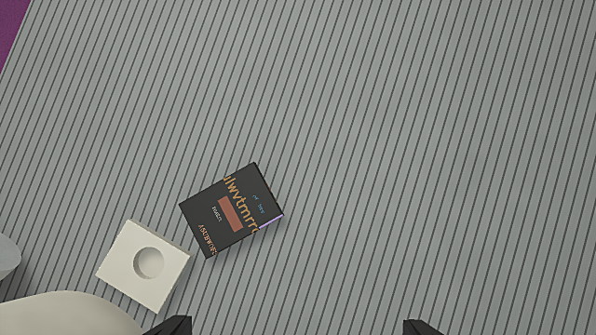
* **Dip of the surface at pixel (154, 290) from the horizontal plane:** 0 degrees
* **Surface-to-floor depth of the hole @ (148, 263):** 0.8 centimeters
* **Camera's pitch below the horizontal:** 83 degrees
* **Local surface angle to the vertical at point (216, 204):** 90 degrees
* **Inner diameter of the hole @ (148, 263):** 2.7 centimeters
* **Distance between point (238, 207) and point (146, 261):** 9.3 centimeters
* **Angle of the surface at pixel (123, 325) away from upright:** 3 degrees
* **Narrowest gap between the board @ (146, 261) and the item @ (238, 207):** 1.0 centimeters
